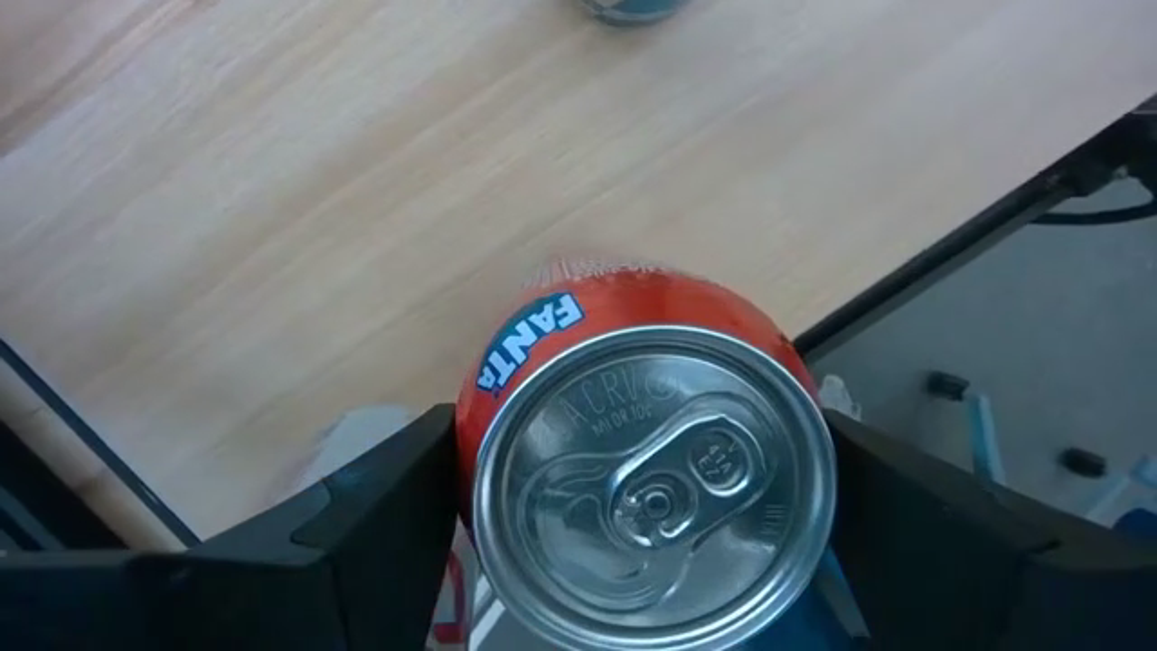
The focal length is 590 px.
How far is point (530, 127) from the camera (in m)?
0.189
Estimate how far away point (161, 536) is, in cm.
25.2
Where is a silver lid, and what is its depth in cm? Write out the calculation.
Location: (657, 478)
Edges: (476, 488), (834, 488)
Size in the image = 834 - 476 = 358 px
True size ≈ 5.3 cm
Distance = focal length × true size / size in the image = 590 × 5.3 / 358 = 8.7 cm
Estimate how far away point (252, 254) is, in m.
0.190
